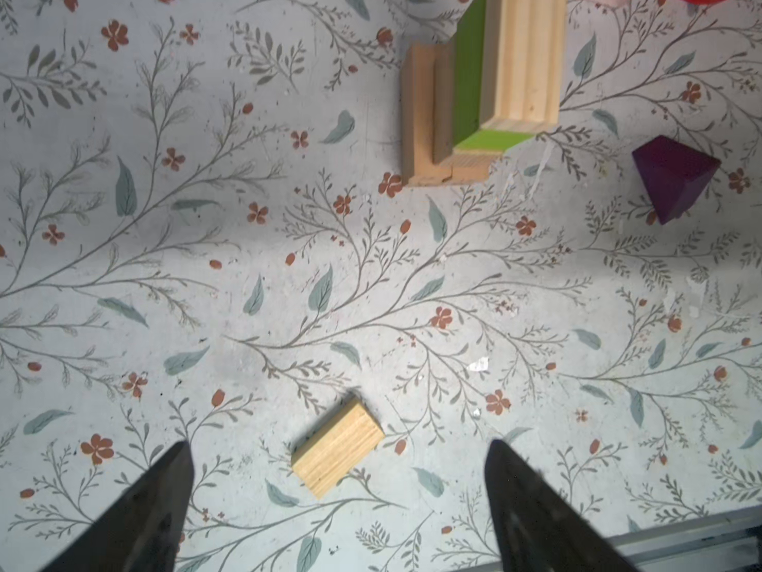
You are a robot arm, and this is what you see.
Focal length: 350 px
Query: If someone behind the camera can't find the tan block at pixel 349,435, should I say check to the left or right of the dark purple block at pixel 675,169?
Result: left
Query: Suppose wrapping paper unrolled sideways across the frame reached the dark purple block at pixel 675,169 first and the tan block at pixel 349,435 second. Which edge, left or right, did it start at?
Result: right
